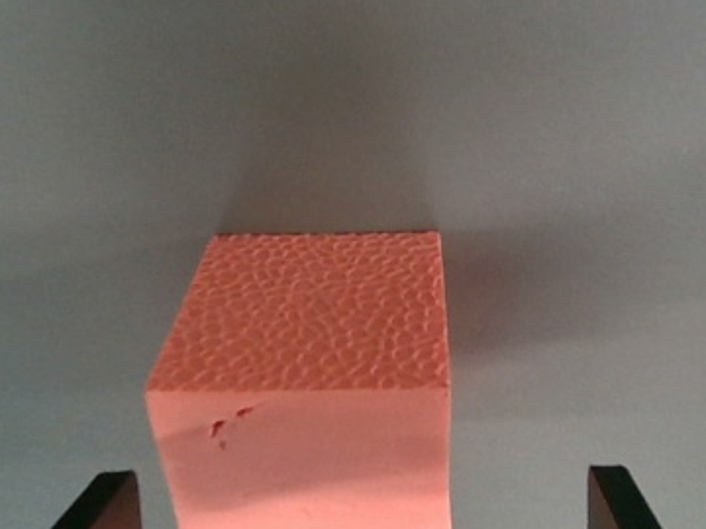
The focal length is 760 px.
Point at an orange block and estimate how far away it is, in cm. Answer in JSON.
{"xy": [299, 386], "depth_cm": 15.3}
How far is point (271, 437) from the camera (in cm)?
15.7
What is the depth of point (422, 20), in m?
0.174
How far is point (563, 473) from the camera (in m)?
0.244
